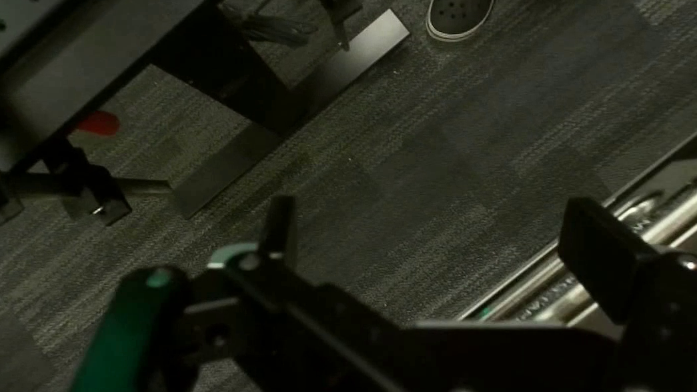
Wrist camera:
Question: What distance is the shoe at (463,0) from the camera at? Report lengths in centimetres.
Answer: 102.5 cm

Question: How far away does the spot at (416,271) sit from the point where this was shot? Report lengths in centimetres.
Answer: 104.7 cm

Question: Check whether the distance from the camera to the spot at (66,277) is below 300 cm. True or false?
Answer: true

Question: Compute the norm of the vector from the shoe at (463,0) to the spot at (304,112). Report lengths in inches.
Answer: 16.1 in

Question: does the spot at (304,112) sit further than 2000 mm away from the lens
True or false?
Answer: false

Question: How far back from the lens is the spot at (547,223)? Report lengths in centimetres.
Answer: 102.8 cm

